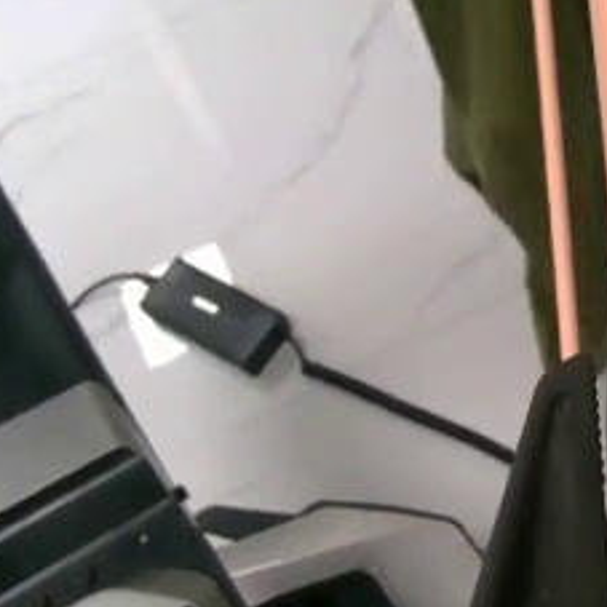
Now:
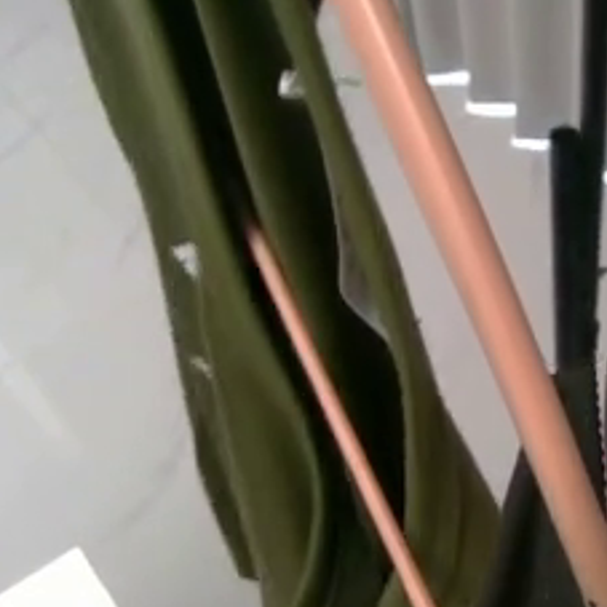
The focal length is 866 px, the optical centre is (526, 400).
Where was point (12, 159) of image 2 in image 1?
out of view
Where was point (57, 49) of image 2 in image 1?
out of view
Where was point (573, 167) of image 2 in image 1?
out of view
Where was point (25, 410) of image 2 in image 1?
[198, 61]
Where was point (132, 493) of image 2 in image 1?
[293, 157]
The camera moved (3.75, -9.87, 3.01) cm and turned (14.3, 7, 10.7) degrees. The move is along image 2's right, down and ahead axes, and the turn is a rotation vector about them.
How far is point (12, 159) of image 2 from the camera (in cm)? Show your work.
In image 1: out of view, so can't triangulate
Estimated depth ≈ 185.8 cm
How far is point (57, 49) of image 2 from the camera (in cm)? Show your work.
In image 1: out of view, so can't triangulate
Estimated depth ≈ 213.2 cm
